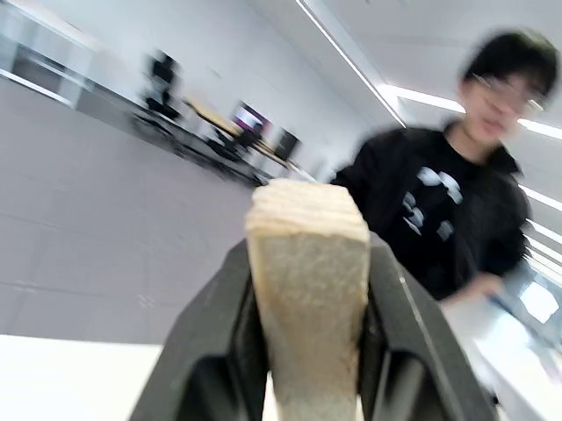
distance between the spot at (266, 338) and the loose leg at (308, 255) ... 25 mm
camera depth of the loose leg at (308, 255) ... 56 mm
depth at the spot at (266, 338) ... 65 mm
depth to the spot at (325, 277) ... 58 mm
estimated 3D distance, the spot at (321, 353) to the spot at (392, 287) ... 24 mm
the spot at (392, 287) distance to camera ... 60 mm
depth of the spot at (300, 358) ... 66 mm
